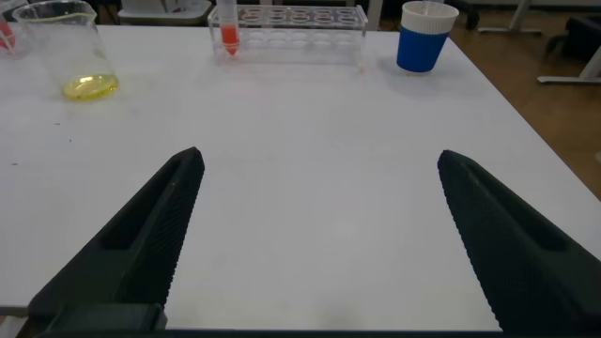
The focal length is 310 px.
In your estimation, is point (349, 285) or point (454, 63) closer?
point (349, 285)

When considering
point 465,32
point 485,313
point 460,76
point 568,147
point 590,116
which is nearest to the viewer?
point 485,313

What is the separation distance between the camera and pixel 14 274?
0.237 meters

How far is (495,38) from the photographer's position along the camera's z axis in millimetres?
2581

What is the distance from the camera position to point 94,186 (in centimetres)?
30.6

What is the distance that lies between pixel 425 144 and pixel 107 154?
14.52 inches

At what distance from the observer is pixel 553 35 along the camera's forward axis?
2.661 meters

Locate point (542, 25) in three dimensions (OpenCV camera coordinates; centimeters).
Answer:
(230.2, -138.1, 283.8)

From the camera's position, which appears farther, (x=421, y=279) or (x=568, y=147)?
(x=568, y=147)

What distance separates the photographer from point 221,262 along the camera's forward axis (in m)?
0.250

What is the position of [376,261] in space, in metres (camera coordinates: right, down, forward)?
(0.065, 0.074, 0.254)

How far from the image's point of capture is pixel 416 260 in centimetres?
25.4

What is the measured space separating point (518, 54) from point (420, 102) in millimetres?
2592

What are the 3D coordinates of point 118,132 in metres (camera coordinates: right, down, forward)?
(-0.218, -0.048, 0.369)

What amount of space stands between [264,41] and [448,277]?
43.3 cm

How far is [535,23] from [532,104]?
1678 millimetres

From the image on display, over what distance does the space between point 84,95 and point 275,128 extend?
26.9 centimetres

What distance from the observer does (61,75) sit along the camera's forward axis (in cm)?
39.0

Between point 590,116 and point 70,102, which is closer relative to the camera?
point 70,102

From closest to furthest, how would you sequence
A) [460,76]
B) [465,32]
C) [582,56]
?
[460,76] → [582,56] → [465,32]

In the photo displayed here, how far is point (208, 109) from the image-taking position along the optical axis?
409 millimetres

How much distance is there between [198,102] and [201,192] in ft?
0.560

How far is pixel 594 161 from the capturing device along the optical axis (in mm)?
1442
